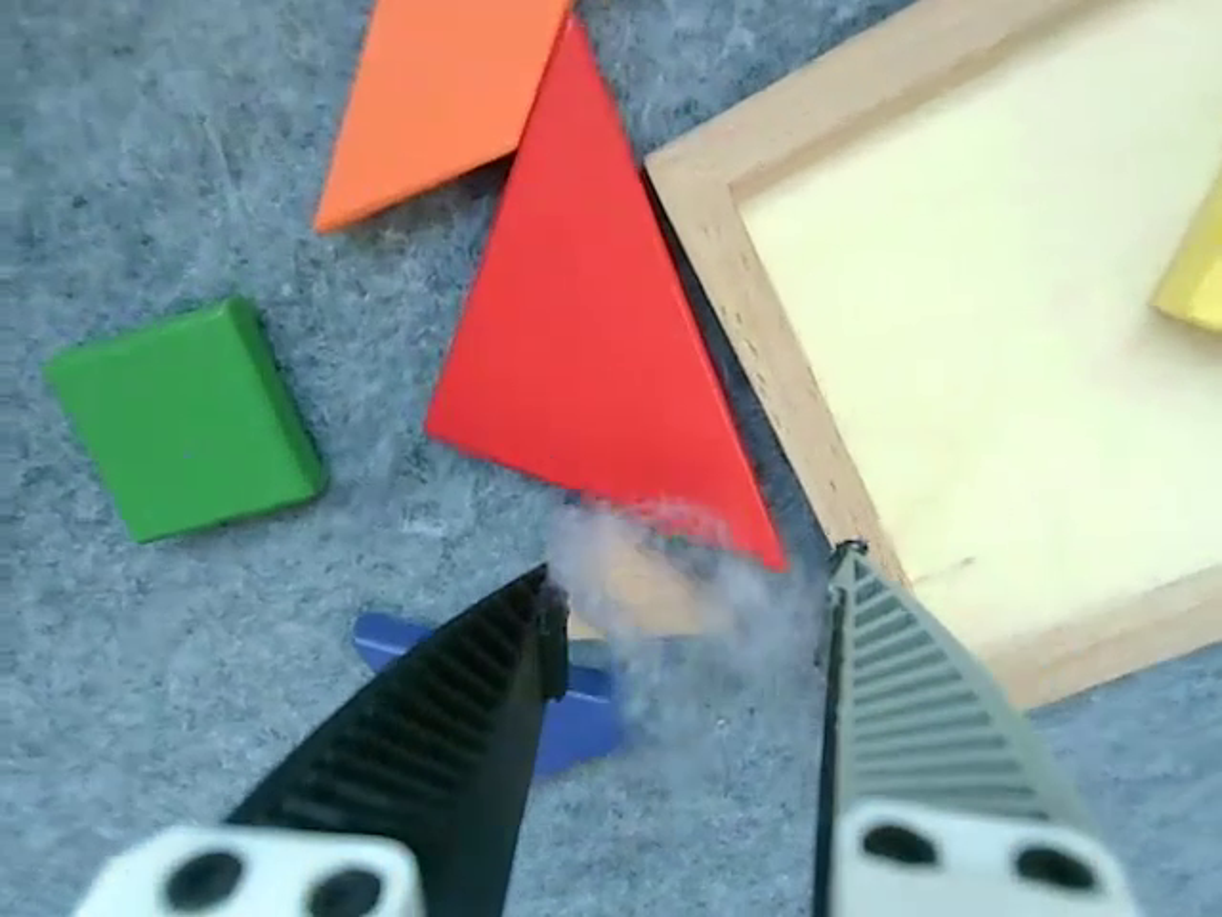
Quick one: is the green square located at column 182, row 411 under 5 cm wide? Format: JSON
Answer: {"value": true}
Depth-wise, which is further back, the grey desk located at column 153, row 688 or the green square located at column 182, row 411? Format: JSON
Answer: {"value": "grey desk"}
